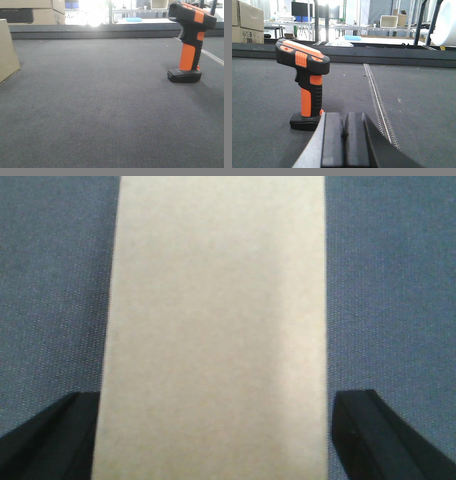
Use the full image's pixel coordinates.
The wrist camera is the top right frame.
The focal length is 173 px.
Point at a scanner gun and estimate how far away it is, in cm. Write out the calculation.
Location: (307, 84)
Edge pixels: (302, 45), (302, 130)
Apparent size = 130 - 45 = 85 px
True size ≈ 17.8 cm
Distance from the camera = focal length * true size / apparent size = 173 * 17.8 / 85 = 36.2 cm
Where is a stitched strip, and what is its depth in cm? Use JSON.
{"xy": [377, 94], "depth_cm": 56.2}
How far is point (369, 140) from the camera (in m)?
0.086
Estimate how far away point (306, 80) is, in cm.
34.2
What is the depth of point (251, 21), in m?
1.048
